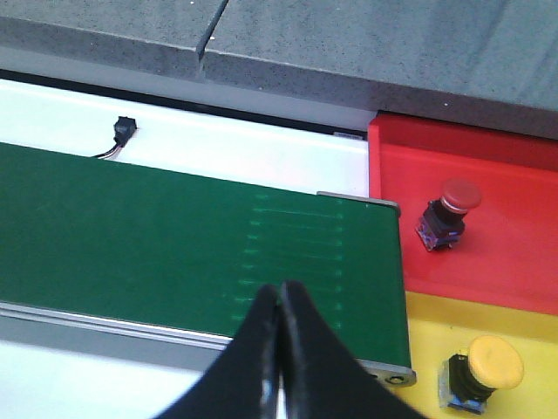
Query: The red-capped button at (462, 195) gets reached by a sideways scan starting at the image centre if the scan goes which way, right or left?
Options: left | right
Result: right
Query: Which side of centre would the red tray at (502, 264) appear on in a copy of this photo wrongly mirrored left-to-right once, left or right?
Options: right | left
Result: left
